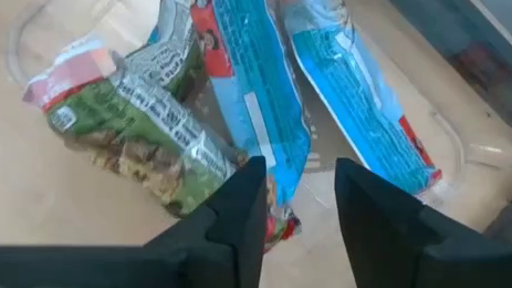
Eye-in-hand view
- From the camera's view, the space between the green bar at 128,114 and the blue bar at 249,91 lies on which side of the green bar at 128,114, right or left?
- right
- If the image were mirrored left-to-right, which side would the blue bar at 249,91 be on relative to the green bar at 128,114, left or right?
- left
